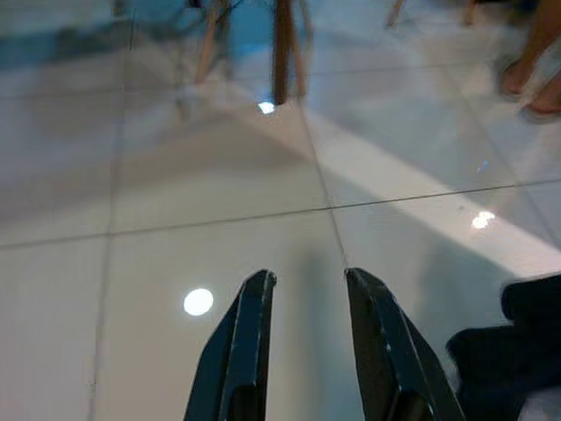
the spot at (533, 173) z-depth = 104.2 cm
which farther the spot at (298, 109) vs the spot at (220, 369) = the spot at (298, 109)
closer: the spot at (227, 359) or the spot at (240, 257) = the spot at (227, 359)
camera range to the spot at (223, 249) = 90.2 cm
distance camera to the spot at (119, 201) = 97.8 cm
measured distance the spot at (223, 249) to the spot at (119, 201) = 31.8 cm
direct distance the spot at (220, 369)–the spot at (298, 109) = 117.7 cm
